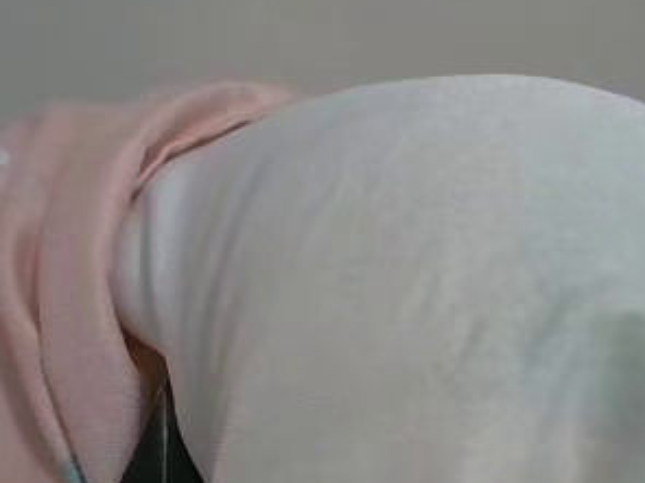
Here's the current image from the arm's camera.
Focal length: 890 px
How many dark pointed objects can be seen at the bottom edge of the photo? Just one
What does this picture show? A close-up of a puffy white fabric item partly covered by pink cloth on the left, with a dark pointed object at the bottom and a plain grey background.
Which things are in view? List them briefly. White rounded fabric item, pink cloth, dark pointed object, plain grey background
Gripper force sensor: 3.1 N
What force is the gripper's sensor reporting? The gripper's force sensor reads 3.1 N.
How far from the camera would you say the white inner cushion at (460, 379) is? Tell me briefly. Approximately 66 mm.
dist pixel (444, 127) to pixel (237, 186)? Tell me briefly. About 26 mm.
